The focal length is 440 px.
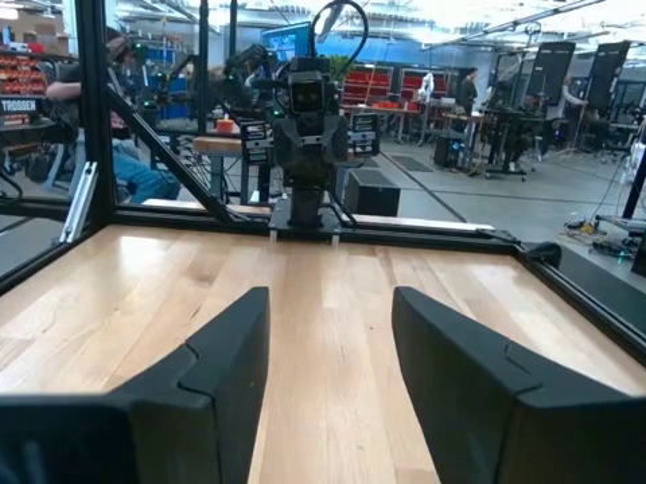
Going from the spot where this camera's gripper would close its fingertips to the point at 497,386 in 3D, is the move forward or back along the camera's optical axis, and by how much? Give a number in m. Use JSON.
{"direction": "back", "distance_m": 0.043}

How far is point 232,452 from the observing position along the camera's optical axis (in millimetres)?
75

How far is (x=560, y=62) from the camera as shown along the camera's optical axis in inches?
189.49

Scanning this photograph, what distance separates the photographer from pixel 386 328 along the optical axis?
19.84 inches

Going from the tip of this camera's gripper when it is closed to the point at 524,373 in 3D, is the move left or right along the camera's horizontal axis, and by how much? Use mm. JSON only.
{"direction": "right", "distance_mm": 28}

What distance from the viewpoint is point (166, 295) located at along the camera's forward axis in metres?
0.524

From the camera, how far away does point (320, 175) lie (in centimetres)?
72.8

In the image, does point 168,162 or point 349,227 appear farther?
point 349,227

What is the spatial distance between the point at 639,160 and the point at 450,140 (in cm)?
219.8

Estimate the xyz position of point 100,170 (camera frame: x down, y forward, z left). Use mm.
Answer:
(-123, 720, 381)

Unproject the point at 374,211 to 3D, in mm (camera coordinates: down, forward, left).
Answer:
(-165, 2403, -276)

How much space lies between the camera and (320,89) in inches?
22.96

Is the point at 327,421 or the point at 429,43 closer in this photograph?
the point at 327,421

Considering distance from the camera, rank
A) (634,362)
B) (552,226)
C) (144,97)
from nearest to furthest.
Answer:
(634,362)
(144,97)
(552,226)

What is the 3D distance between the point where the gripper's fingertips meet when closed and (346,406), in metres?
0.287

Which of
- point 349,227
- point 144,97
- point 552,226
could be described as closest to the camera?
point 349,227

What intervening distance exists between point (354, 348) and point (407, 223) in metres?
0.441

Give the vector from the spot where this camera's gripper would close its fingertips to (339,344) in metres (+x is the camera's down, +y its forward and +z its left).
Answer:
(0.090, 0.350, -0.013)

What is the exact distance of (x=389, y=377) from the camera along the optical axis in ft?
1.364

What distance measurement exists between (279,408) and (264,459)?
0.183 ft

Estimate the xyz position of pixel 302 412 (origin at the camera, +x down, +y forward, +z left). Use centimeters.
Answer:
(13.9, 35.8, 1.8)

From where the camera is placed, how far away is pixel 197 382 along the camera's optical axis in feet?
0.202

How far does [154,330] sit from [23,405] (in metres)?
0.450

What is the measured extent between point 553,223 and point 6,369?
4255 mm

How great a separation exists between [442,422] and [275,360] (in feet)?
1.162

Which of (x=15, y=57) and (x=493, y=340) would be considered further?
(x=15, y=57)

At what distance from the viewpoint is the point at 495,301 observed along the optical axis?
59.9cm
